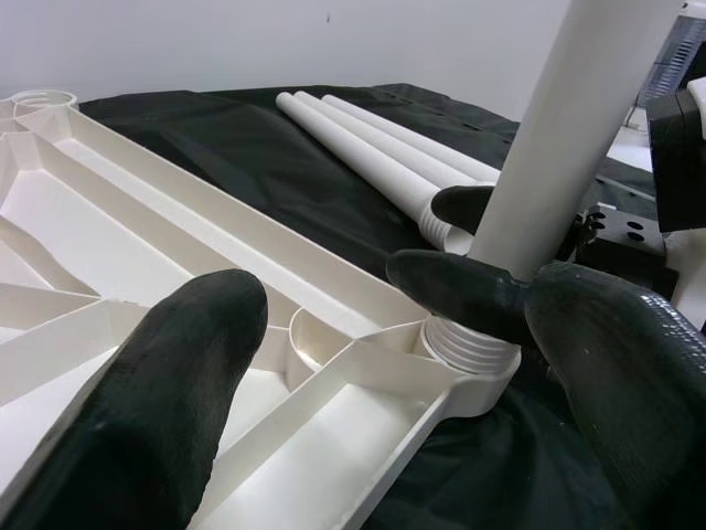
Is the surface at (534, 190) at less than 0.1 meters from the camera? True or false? False.
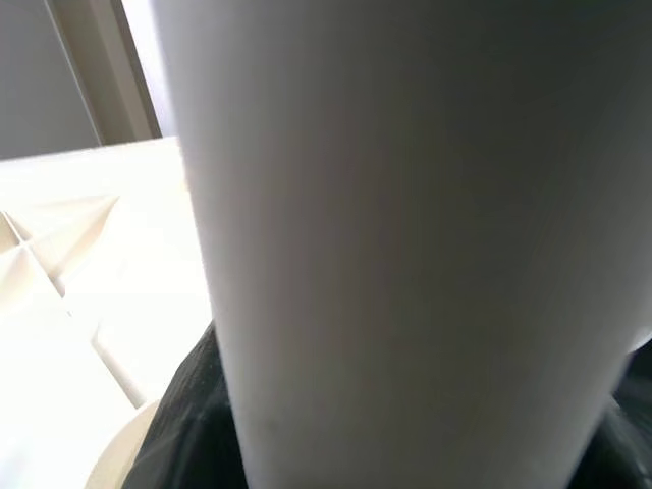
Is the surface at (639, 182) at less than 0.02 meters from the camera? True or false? False.
